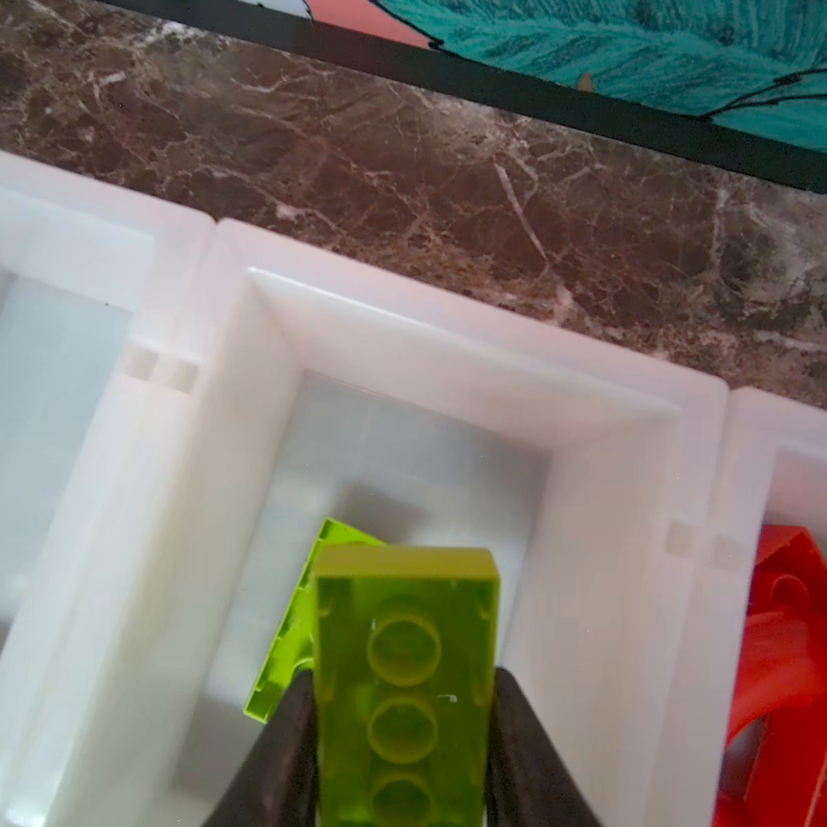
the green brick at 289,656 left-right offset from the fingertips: 3.6 cm to the left.
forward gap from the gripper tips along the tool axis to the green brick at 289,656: 4.2 cm.
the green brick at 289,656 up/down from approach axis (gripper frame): 4.4 cm down.
